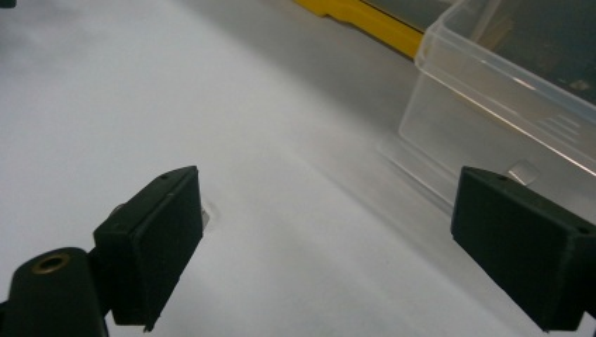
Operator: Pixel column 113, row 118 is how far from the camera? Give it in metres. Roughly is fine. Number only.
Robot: 0.24
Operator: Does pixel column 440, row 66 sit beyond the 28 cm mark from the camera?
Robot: Nope
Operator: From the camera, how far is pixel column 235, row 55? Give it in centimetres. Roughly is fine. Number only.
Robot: 26
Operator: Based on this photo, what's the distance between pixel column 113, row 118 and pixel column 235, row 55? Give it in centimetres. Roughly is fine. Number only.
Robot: 11
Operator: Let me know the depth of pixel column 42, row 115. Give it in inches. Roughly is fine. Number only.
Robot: 9
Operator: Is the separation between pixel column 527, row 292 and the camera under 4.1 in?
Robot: Yep
